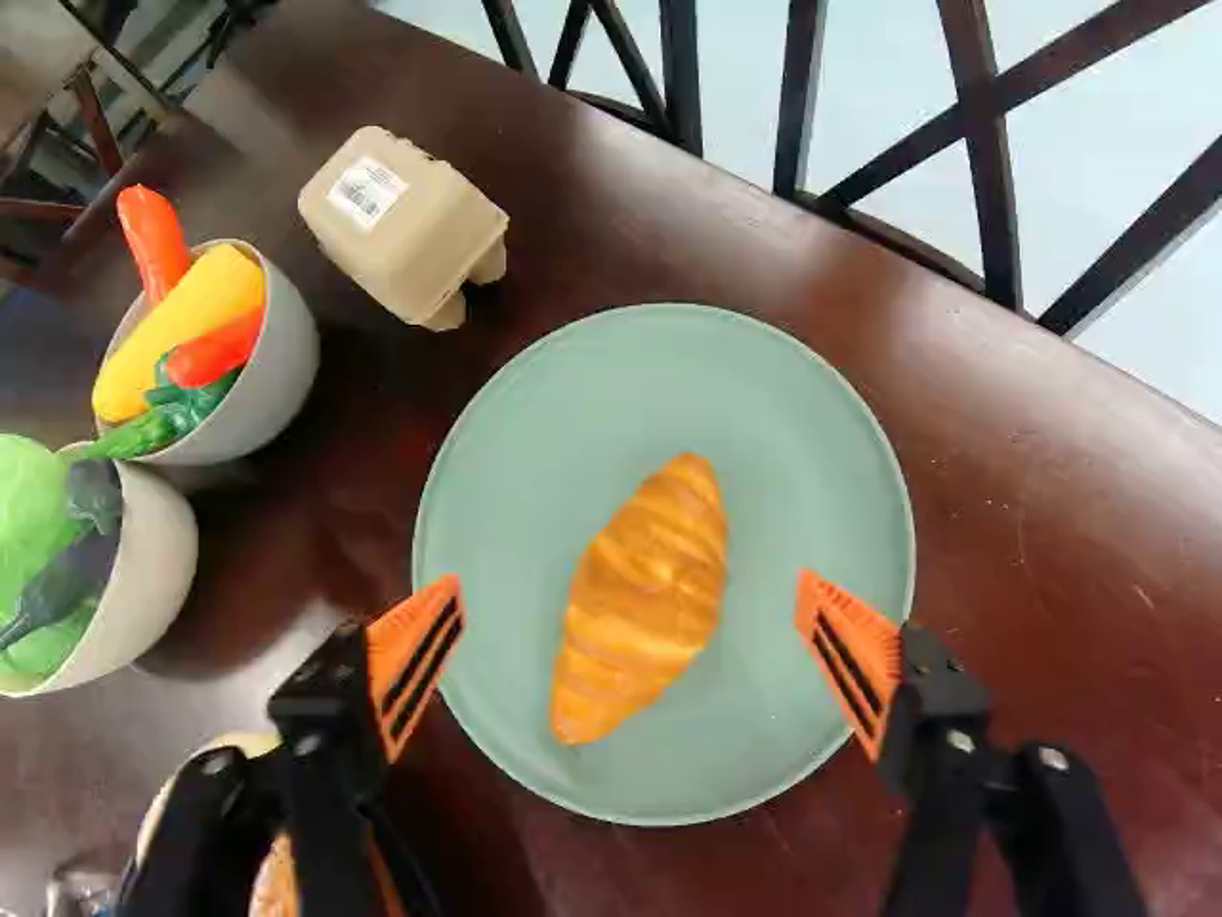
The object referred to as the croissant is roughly five inches long.
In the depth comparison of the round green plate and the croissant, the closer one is the croissant.
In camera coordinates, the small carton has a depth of eleven inches.
